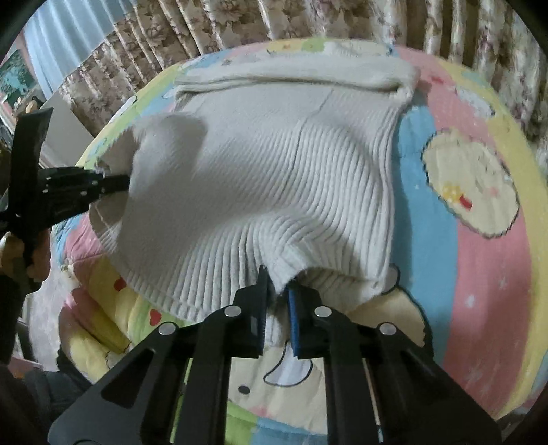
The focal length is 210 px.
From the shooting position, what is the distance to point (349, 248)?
5.05 inches

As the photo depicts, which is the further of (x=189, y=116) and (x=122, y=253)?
(x=189, y=116)

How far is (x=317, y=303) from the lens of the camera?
0.284 ft

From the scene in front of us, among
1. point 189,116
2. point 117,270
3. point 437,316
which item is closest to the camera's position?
point 437,316

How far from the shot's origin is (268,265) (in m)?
0.125

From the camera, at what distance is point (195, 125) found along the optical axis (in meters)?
0.235

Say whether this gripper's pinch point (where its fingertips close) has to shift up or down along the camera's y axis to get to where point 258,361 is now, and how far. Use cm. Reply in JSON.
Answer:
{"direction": "down", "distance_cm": 5.4}

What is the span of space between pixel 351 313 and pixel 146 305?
159 mm

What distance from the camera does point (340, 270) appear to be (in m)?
0.120

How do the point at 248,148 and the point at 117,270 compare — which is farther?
the point at 248,148

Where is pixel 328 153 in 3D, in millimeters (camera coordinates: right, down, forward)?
(45, -55, 167)

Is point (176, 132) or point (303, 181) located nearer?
point (303, 181)

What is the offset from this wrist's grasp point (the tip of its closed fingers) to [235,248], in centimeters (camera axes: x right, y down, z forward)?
(-2.7, -1.7, 1.1)

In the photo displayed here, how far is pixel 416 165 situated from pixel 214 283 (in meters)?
0.197

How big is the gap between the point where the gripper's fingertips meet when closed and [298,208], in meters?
0.052

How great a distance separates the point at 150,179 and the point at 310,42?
0.510m

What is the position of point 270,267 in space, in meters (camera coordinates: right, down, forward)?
(-0.002, 0.028, 0.122)

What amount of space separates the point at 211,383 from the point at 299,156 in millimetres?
170

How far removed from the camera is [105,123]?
1189mm

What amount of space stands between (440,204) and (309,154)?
12.3 centimetres

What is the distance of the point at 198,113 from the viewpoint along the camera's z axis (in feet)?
0.858

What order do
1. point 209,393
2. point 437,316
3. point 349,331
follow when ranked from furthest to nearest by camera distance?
point 437,316, point 349,331, point 209,393

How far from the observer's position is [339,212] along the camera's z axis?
0.143 m

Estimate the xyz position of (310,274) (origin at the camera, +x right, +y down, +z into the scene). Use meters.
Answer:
(0.021, 0.032, 0.121)

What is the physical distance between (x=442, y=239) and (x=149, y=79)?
4.549 ft

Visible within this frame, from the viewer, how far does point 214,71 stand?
31.9cm

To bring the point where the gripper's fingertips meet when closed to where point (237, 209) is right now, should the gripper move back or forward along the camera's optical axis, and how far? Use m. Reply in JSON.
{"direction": "forward", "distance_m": 0.032}
